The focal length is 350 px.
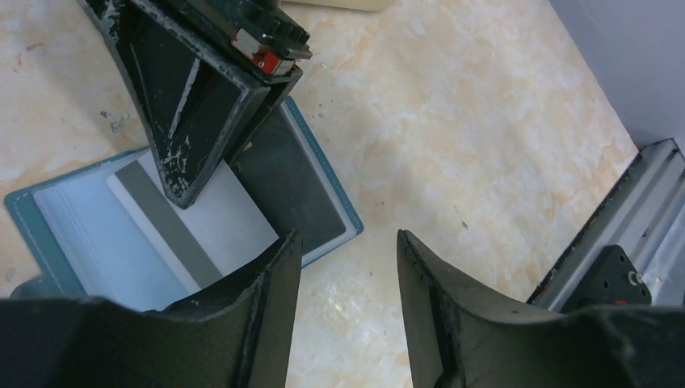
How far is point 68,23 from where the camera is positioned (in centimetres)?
19.2

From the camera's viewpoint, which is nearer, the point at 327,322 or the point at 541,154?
the point at 327,322

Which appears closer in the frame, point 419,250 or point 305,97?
point 419,250

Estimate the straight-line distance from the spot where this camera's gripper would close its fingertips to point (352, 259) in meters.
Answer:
0.09

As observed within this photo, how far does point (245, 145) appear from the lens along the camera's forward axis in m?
0.20

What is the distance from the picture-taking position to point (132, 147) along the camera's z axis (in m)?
0.19

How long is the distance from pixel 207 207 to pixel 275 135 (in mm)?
58

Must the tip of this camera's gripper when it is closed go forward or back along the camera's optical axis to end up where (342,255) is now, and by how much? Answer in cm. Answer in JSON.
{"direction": "forward", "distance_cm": 8.2}

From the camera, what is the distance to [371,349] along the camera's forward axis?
0.23 m

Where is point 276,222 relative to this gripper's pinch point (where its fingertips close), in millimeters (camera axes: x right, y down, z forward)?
(-41, -3, 54)

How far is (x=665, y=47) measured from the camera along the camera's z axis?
40.3 centimetres

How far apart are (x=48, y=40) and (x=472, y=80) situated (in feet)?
1.00

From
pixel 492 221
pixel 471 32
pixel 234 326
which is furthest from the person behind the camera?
pixel 471 32

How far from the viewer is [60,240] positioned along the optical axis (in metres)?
0.16

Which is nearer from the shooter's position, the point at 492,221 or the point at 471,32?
the point at 492,221

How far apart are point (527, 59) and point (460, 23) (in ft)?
0.29

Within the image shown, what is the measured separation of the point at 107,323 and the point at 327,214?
7.14 inches

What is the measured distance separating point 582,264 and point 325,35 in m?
0.31

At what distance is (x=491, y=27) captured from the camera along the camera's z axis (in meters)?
0.35

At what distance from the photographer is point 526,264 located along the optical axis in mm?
298

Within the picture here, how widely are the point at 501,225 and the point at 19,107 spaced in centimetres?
32.8

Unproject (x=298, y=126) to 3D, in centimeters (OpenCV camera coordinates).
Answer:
(-3.0, -4.1, 21.2)

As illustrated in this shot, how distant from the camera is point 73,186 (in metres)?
0.17

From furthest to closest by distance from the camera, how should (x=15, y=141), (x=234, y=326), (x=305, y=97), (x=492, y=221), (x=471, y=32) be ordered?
(x=471, y=32) > (x=492, y=221) > (x=305, y=97) > (x=15, y=141) > (x=234, y=326)

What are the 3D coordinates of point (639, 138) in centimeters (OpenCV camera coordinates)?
(39.5, -7.5, 46.7)

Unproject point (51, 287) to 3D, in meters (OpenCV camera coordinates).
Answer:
(-0.139, 0.044, 0.162)

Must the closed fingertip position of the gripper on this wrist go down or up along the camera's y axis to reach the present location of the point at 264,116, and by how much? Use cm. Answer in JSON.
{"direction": "up", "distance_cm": 6.0}
